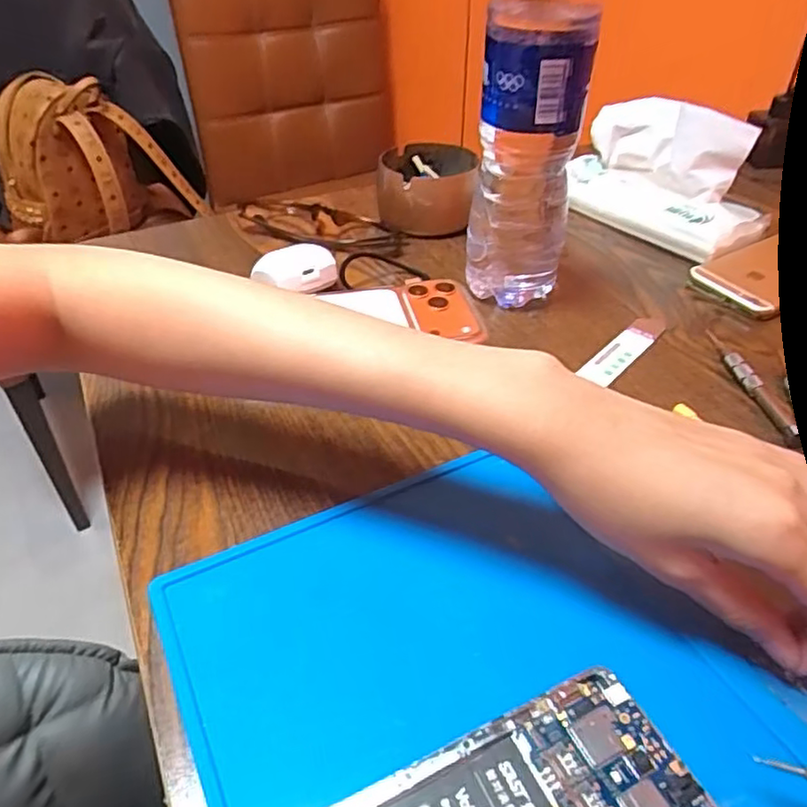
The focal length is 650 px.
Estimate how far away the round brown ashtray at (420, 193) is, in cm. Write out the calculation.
Opposite edges: (376, 188), (474, 188)
Actual size ≈ 8.4 cm
Apparent size = 474 - 376 = 98 px
Distance from the camera = focal length * actual size / apparent size = 650 * 8.4 / 98 = 55.7 cm
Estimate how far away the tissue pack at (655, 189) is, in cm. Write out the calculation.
Opposite edges: (570, 209), (755, 210)
Actual size ≈ 15.2 cm
Apparent size = sqrt((755 - 570)^2 + (210 - 209)^2) = 185 px
Distance from the camera = focal length * actual size / apparent size = 650 * 15.2 / 185 = 53.4 cm
